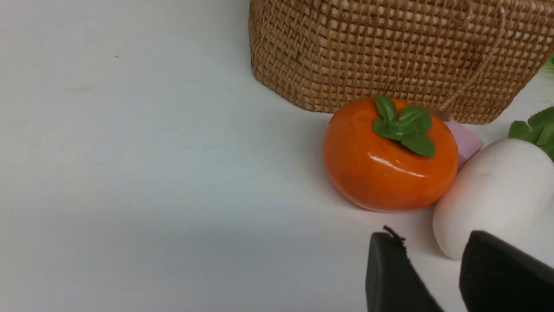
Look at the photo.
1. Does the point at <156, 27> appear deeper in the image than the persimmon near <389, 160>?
yes
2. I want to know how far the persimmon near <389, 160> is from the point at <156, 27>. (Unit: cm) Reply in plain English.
~26.4cm
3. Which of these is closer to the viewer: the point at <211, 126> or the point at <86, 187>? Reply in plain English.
The closer one is the point at <86, 187>.
